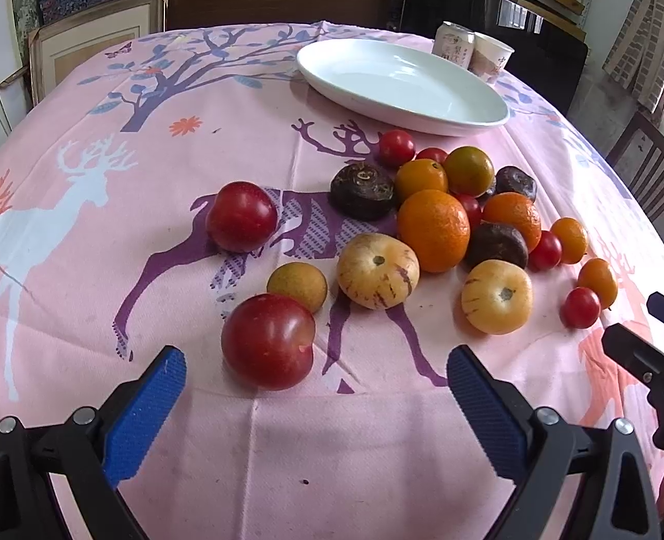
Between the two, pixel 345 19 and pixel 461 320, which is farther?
pixel 345 19

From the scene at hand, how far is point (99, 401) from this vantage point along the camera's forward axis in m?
0.116

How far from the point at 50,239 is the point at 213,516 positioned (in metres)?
0.206

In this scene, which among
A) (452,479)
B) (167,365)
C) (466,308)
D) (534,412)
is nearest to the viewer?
(534,412)

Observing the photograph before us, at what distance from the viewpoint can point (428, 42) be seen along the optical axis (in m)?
0.537

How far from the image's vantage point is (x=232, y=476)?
0.111 meters

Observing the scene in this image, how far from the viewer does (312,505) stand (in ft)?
0.357

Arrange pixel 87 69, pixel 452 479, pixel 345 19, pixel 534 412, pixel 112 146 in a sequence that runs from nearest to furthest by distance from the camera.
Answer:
pixel 534 412 → pixel 452 479 → pixel 112 146 → pixel 87 69 → pixel 345 19

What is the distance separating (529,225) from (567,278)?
0.241 feet

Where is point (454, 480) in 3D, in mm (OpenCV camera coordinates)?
(59, 100, 119)

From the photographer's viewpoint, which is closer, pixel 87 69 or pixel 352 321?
pixel 352 321

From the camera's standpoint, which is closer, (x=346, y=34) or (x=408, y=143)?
(x=408, y=143)

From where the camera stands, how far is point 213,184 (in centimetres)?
20.9

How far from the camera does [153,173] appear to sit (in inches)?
8.22

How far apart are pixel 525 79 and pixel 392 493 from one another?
61.33 inches

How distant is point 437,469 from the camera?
12.2 centimetres

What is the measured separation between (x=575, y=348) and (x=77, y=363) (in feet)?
1.000

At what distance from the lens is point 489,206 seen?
0.192m

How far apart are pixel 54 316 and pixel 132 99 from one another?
0.910ft

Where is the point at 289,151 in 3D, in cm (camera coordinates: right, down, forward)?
(-3.3, -9.3, 23.8)

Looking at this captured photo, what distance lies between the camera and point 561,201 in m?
0.261

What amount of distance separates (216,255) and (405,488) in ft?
0.521

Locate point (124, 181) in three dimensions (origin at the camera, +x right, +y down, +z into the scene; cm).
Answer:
(-15.9, -6.7, 20.1)
